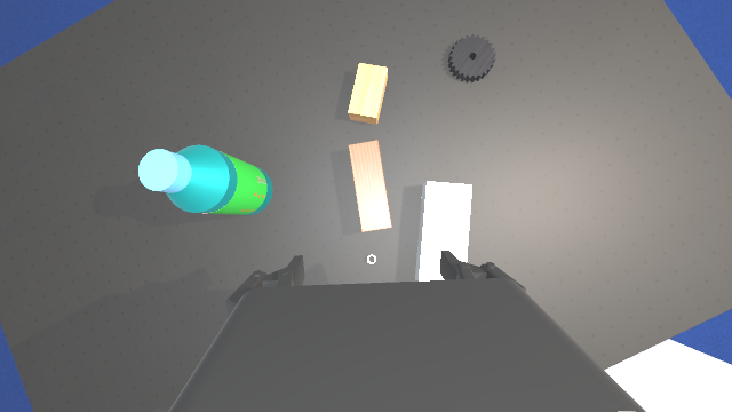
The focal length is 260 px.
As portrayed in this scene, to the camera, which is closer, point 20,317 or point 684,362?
point 20,317

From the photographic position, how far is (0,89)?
34.5 cm

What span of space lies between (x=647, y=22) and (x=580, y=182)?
19.2 cm

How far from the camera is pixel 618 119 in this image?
0.285 meters

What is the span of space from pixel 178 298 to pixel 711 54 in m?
1.730

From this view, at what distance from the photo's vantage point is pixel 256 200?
0.279m

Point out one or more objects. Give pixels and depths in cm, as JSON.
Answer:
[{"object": "block", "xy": [370, 185], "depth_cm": 27.3}, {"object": "gear", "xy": [471, 58], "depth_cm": 30.1}, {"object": "bottle", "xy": [206, 181], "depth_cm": 21.0}]

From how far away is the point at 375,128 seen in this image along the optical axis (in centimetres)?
30.5

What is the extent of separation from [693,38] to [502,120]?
1.337 m

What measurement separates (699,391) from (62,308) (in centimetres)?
92.1

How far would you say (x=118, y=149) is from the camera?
328 millimetres

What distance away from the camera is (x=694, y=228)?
273 mm

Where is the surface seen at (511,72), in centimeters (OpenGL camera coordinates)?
(16.4, 15.0, -29.7)

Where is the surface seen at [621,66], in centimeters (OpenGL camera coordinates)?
(27.9, 15.2, -28.8)

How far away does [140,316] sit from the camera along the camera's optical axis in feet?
1.026

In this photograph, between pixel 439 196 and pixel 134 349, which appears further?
pixel 134 349

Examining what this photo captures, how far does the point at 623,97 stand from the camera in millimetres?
286

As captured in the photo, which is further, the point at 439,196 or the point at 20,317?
the point at 20,317
